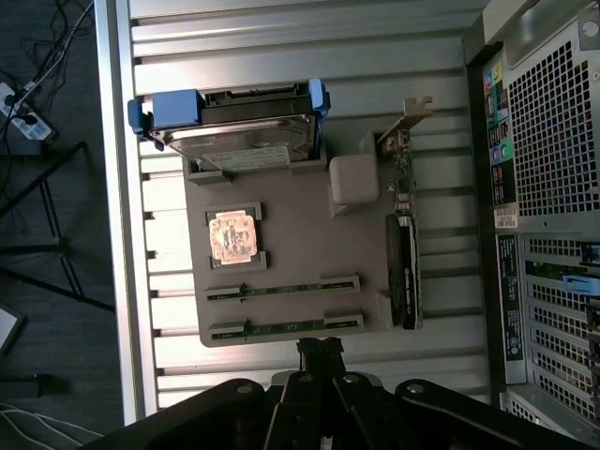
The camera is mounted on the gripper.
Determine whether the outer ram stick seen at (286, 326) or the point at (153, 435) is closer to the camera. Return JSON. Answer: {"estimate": "point at (153, 435)"}
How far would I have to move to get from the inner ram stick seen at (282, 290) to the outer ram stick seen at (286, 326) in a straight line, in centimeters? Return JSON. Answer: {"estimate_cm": 3.7}
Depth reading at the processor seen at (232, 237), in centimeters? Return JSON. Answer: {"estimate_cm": 34.9}
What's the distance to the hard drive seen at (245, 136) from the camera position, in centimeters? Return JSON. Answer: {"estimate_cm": 23.2}
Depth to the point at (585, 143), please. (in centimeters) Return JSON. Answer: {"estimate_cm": 22.9}
